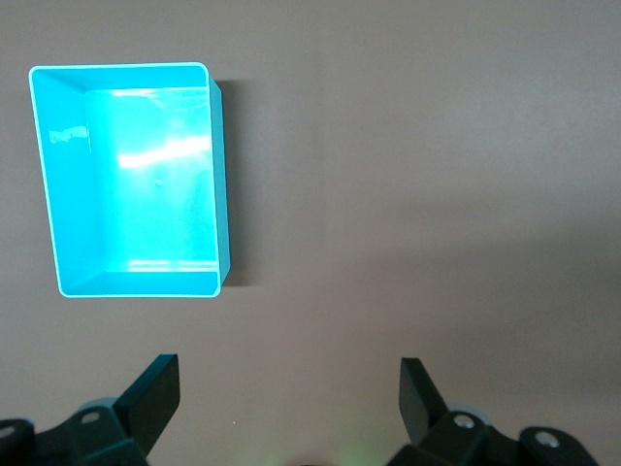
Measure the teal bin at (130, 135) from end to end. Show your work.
Real size ≈ 32.5 cm
Opposite edges: (124, 65), (136, 295)
Size in the image = √((136 − 124)² + (295 − 65)²) = 230 px
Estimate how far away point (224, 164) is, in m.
0.606
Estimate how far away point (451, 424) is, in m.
0.104
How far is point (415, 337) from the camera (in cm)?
65.3
